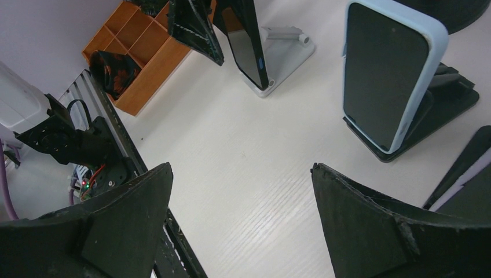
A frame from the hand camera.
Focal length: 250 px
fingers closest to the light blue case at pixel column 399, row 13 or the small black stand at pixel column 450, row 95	light blue case
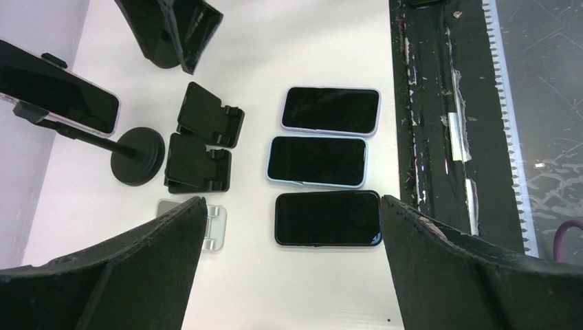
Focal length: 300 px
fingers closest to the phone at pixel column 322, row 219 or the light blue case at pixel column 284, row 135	phone
